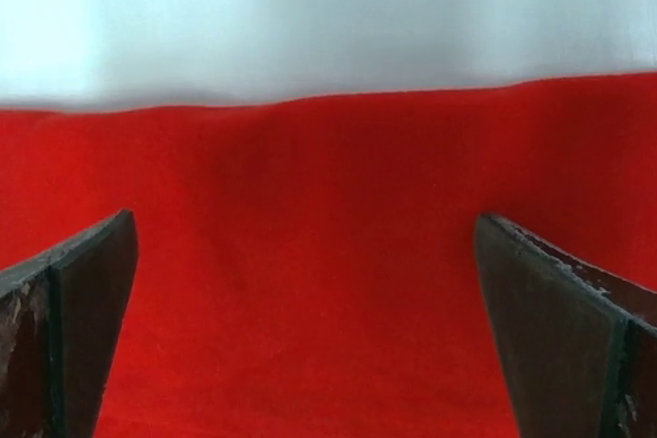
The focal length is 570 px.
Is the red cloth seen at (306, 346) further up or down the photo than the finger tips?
down
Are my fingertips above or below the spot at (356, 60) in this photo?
below
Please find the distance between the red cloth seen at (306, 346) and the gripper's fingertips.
4.5 cm
